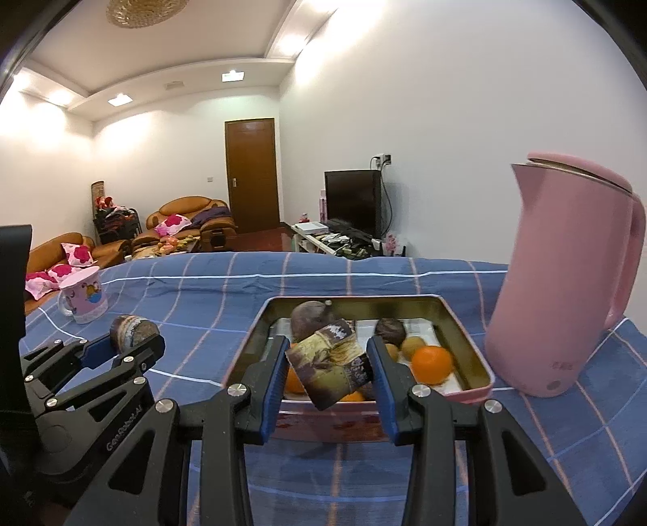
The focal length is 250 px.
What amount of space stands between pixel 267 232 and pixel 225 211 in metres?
1.040

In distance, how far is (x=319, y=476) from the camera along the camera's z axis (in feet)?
0.431

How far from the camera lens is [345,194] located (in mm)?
1801

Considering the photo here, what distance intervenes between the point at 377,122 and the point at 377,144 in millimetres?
169

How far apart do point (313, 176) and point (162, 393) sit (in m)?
2.899

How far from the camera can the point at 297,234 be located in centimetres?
242.7

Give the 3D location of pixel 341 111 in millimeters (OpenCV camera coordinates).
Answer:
(143, -1519, 1881)

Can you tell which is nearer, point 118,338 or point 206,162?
point 118,338

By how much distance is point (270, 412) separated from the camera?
0.235 ft

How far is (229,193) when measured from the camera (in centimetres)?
391.5

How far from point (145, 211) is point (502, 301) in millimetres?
4674

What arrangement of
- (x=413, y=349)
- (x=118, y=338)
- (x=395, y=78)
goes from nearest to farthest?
(x=118, y=338) < (x=413, y=349) < (x=395, y=78)

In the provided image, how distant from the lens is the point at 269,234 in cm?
416.0

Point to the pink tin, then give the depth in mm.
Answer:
(465, 335), 193 mm

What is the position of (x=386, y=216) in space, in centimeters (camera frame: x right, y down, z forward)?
(40.6, -42.0, 161.1)

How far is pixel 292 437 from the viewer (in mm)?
159

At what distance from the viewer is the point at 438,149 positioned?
109.2 cm

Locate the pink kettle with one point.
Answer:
(566, 283)

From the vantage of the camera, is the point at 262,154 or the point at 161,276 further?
the point at 262,154
